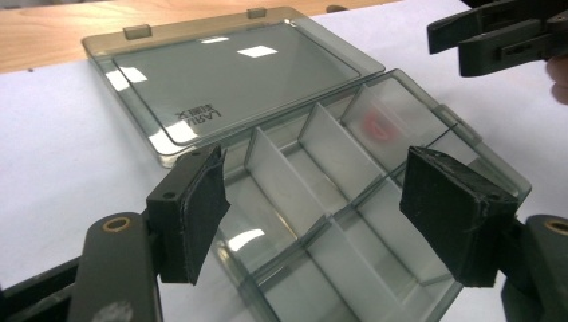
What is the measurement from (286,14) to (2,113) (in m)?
0.251

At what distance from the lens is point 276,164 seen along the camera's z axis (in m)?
0.162

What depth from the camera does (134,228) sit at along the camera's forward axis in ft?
0.216

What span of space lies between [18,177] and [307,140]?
17.0 cm

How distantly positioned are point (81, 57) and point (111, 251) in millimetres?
244

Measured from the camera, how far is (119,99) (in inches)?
7.56

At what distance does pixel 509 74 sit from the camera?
38.2 cm

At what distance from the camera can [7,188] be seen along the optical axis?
0.489 feet

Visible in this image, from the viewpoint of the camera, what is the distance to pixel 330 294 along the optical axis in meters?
0.163

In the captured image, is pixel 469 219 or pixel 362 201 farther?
pixel 362 201

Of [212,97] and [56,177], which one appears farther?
[212,97]

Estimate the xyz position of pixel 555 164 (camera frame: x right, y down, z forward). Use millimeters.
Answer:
(277, 3, 295)

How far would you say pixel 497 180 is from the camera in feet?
0.694

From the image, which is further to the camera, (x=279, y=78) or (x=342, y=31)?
(x=342, y=31)

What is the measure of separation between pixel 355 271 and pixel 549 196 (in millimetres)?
242

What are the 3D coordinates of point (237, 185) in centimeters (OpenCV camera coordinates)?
(-2.9, 1.6, 18.5)

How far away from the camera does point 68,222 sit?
14.9cm

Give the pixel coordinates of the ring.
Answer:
[378,126]
